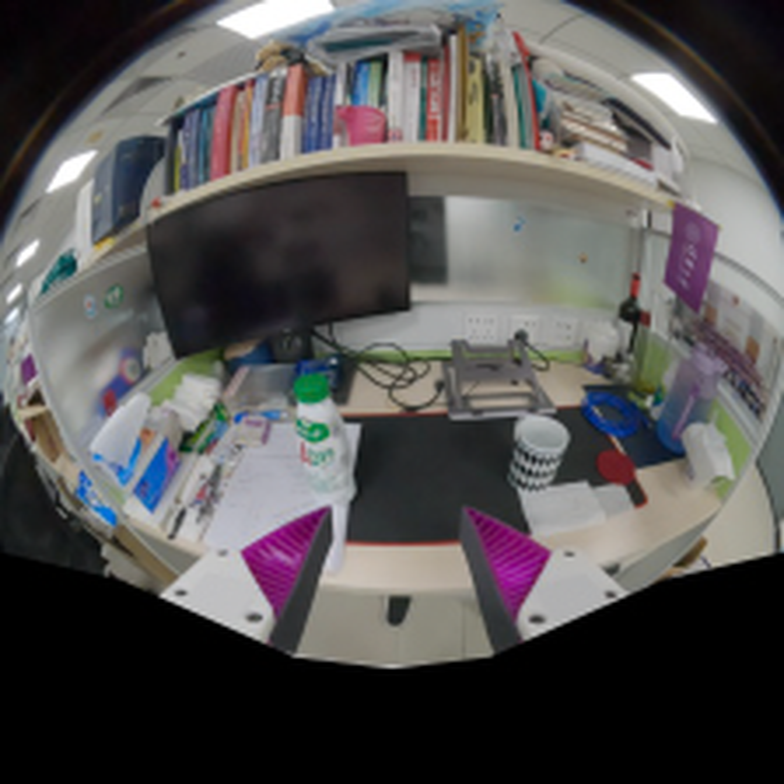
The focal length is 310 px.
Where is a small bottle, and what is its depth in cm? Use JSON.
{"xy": [323, 449], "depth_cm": 35.7}
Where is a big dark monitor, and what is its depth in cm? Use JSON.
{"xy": [264, 260], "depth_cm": 53.4}
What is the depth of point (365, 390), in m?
0.708
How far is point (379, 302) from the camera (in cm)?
65.7
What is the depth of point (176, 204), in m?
0.380
